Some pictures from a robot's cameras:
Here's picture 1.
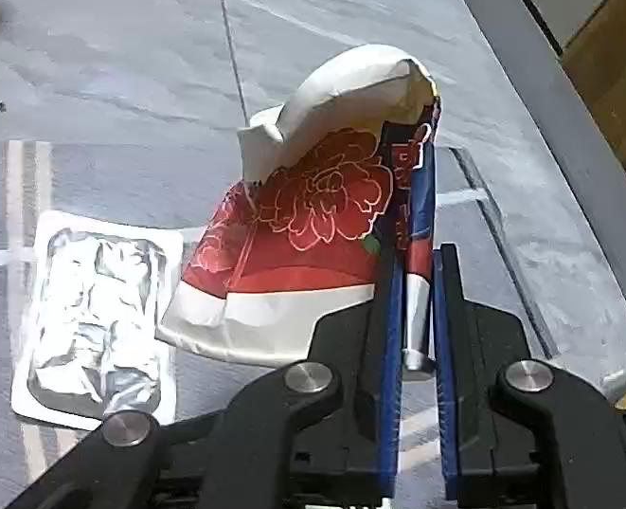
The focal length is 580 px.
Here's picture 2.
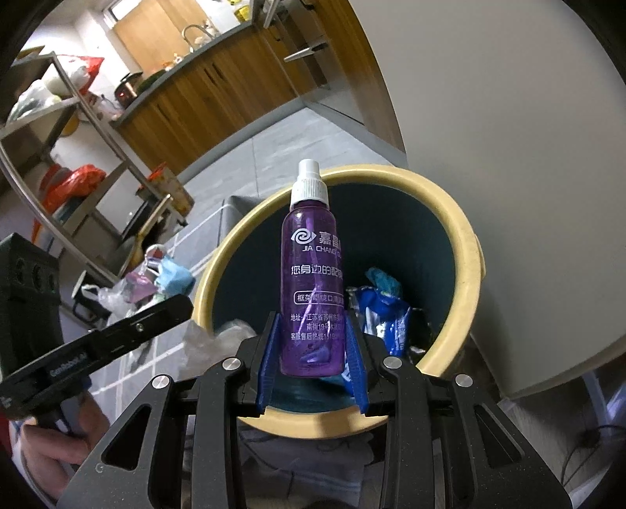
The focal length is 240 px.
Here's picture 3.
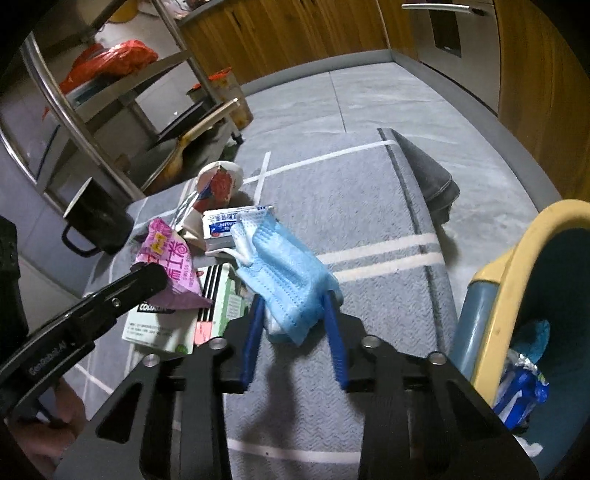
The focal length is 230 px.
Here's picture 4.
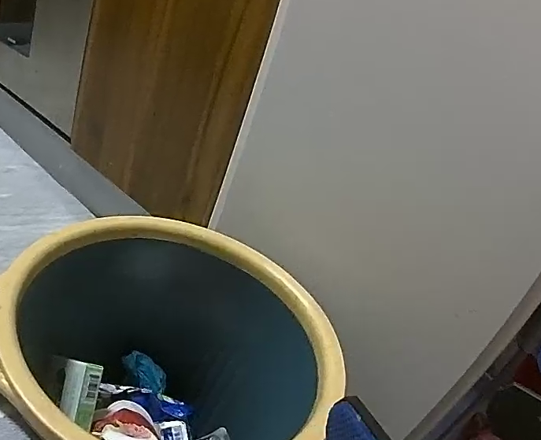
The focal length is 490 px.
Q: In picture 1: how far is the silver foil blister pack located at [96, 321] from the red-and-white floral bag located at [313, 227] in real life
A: 5.6 inches
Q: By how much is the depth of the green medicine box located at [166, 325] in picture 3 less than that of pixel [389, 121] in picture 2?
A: 12.6 inches
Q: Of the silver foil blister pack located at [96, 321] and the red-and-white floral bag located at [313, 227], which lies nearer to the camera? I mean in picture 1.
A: the red-and-white floral bag
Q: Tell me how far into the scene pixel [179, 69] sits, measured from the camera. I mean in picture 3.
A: 34.9 inches
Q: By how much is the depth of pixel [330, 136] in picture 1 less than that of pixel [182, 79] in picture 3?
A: 31.2 inches
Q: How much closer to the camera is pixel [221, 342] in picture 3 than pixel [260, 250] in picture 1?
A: 2.5 inches
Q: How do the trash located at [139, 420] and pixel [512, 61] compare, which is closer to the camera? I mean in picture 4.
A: pixel [512, 61]
